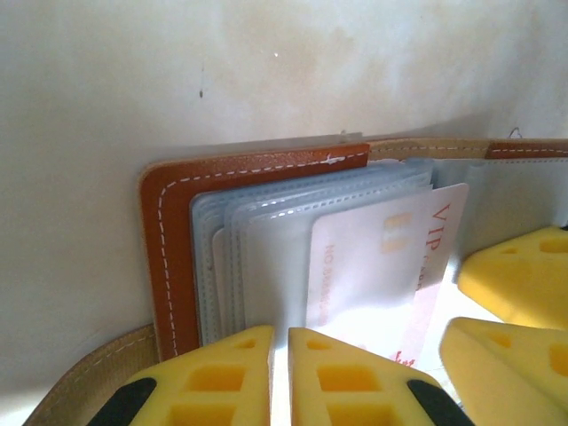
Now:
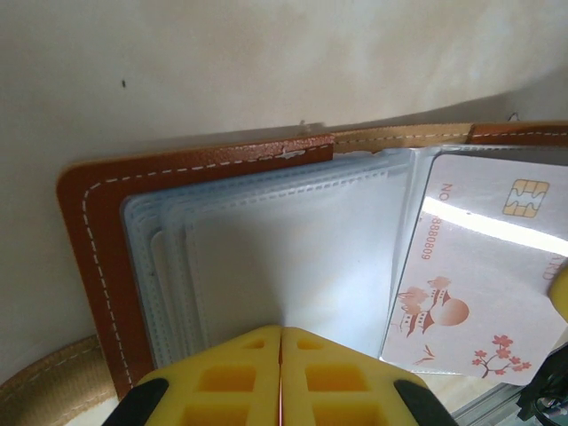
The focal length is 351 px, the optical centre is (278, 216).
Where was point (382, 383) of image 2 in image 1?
on the gripper
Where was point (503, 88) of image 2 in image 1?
[509, 105]
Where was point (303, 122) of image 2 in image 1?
[343, 132]
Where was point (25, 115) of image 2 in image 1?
[118, 120]
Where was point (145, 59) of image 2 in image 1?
[222, 74]
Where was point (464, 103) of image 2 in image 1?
[476, 118]
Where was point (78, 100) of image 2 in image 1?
[163, 108]
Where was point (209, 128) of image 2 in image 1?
[266, 135]
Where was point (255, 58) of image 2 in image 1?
[309, 74]
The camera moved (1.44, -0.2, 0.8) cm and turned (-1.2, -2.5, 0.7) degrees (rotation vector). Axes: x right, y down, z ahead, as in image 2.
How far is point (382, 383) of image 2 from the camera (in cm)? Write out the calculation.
In image 1: it moves with the camera, so can't triangulate
Depth by eye ≈ 6.2 cm
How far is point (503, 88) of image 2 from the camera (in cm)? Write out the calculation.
In image 1: (509, 105)
Lens distortion: small
With the camera's turn undone = (509, 105) rotated by (1.2, 2.5, -0.7) degrees = (532, 90)
Shift in x = 532 - 503 = 29 px
Pixels from centre = 532 - 278 = 254 px
Depth = (focal length × move right - pixels from centre × move ahead) / shift = (351 × 1.44 - 254 × 0.8) / 29 = (505.44 - 203.2) / 29 = 302.24 / 29 = 10.4 cm
